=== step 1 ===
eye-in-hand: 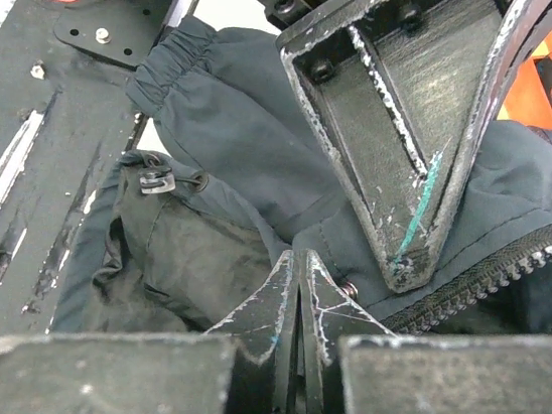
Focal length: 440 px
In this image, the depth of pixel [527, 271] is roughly 4.3 inches.
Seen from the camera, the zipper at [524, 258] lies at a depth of 4.3 inches.
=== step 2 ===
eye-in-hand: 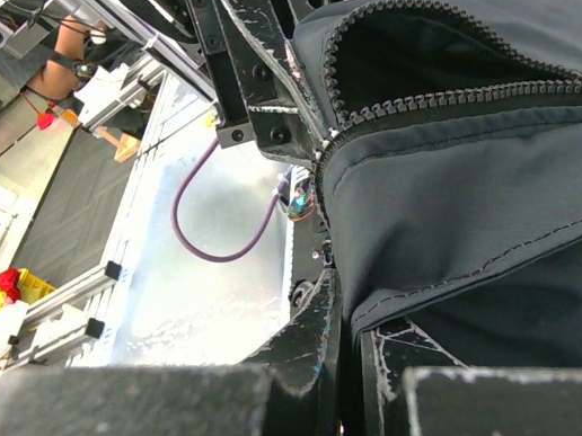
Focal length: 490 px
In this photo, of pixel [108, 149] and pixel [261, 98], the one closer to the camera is pixel [261, 98].
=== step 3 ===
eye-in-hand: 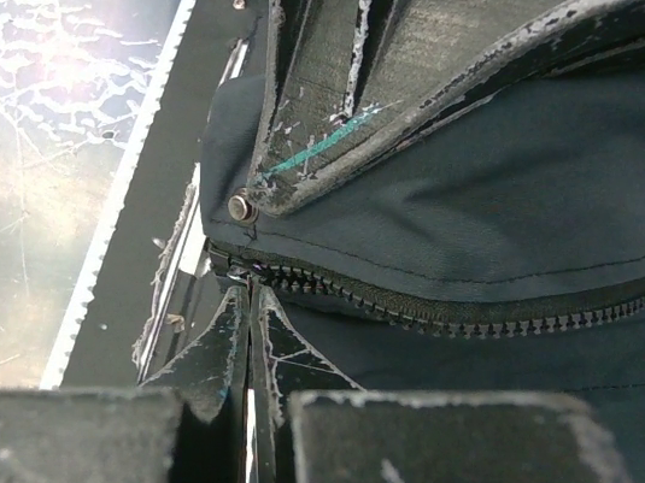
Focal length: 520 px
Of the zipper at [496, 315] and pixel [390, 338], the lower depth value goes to the zipper at [496, 315].
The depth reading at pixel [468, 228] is 4.7 inches.
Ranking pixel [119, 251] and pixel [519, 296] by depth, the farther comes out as pixel [119, 251].
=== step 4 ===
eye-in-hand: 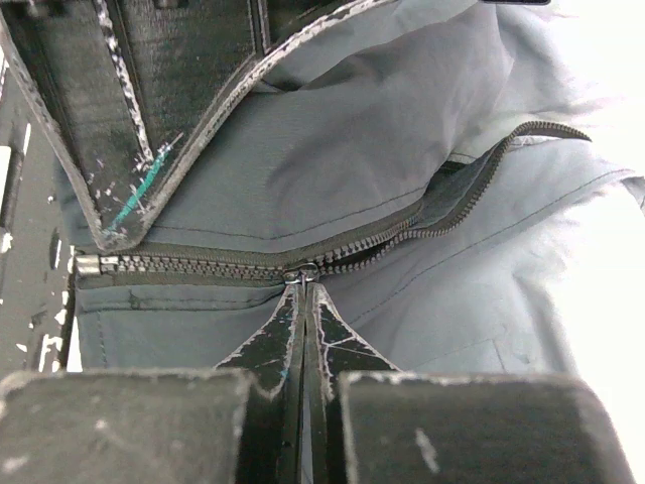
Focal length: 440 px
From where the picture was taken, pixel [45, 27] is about 4.2 inches away.
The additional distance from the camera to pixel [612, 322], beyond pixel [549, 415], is 9.6 inches.
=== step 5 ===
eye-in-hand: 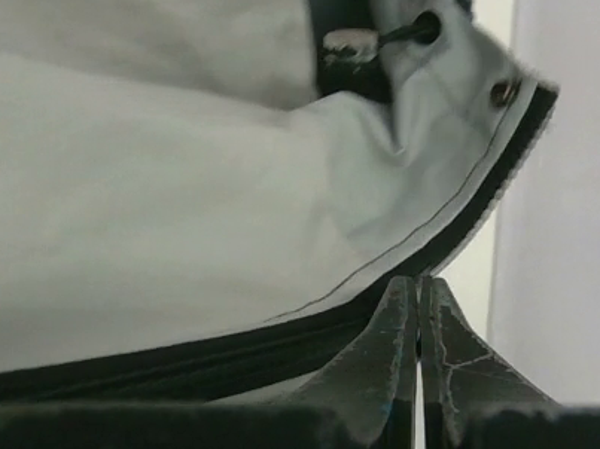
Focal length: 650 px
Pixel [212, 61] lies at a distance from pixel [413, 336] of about 6.8 inches.
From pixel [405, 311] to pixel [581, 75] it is 16.8 inches.
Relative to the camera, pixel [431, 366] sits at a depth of 3.6 inches.
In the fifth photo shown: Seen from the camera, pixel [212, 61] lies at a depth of 9.8 inches.
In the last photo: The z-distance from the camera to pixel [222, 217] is 9.2 inches.
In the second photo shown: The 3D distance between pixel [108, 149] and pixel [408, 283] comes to 161.7 inches.
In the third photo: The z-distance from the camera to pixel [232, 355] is 3.6 inches.
